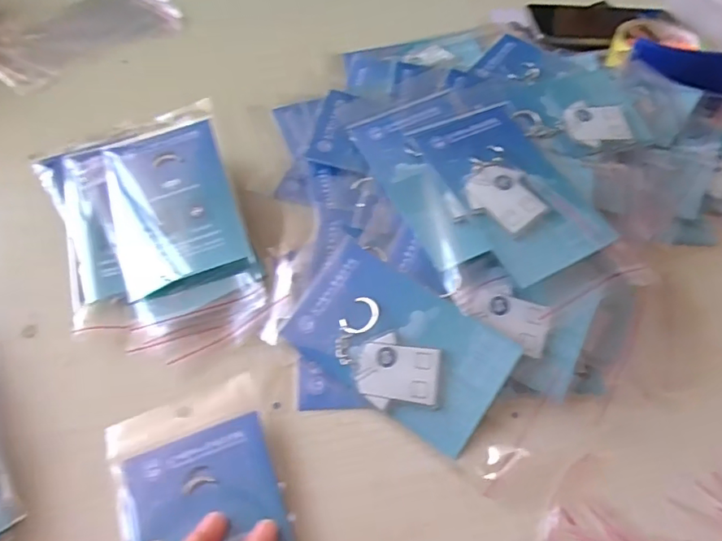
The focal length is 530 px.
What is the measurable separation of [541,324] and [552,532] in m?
0.12

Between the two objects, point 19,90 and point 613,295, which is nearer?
point 613,295

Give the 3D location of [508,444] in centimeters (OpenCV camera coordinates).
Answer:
(8.9, 10.5, 31.7)

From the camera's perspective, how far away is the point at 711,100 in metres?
0.46

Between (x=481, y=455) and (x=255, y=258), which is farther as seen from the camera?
(x=255, y=258)

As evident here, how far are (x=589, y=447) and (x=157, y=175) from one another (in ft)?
1.14

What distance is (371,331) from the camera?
34.1cm

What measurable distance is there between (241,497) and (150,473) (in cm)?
5.4

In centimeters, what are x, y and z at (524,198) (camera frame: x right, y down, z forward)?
(11.0, -4.8, 35.5)

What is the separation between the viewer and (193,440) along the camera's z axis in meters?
0.31

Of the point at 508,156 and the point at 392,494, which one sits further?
the point at 508,156

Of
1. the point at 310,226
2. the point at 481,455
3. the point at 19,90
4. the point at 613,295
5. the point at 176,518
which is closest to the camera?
the point at 176,518

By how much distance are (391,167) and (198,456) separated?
22.7 cm

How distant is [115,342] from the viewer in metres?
0.35

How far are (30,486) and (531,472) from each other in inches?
11.13

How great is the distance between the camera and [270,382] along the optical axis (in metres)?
0.34

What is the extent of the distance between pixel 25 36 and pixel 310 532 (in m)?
0.58

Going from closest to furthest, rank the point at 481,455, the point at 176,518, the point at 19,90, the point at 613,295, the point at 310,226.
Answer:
the point at 176,518 → the point at 481,455 → the point at 613,295 → the point at 310,226 → the point at 19,90

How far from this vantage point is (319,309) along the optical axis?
0.35 m

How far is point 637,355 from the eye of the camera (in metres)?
0.34

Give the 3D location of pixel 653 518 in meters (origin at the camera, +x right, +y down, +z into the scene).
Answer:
(0.162, 0.138, 0.292)

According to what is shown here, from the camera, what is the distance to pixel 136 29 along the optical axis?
0.58m

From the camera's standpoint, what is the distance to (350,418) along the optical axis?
0.32 m
